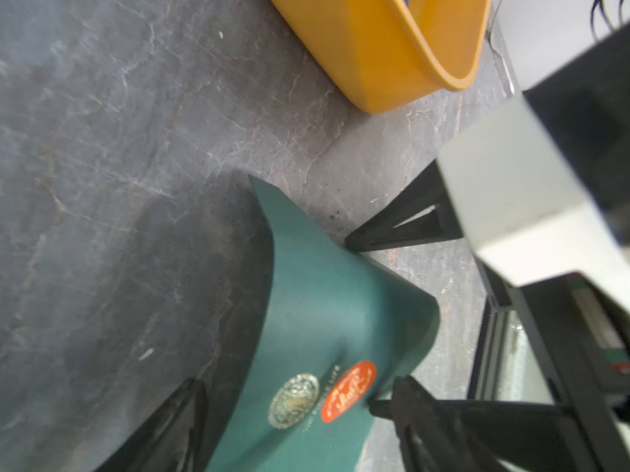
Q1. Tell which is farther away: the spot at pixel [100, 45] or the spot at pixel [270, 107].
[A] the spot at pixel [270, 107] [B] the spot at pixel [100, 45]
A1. A

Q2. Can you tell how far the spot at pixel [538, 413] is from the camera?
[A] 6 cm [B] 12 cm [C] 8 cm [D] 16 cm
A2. B

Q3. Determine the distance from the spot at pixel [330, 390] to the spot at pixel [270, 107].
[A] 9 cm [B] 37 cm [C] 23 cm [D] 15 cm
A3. D

